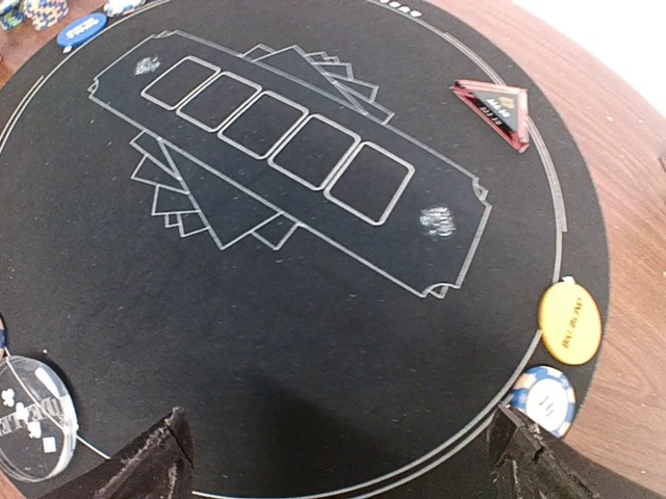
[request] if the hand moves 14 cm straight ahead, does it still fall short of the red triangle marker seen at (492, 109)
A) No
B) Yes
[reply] B
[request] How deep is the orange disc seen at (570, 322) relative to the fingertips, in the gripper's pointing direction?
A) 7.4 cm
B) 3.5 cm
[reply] A
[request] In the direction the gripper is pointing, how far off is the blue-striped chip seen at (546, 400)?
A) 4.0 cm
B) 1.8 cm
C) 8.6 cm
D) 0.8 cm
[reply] A
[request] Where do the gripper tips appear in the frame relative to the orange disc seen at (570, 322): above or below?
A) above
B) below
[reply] B
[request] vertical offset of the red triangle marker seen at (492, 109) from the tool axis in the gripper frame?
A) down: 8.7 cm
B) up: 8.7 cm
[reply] B
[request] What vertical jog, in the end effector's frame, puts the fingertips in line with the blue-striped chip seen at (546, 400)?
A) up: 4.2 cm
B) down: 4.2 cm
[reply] B
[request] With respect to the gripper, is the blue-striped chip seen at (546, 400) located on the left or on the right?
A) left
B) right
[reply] B
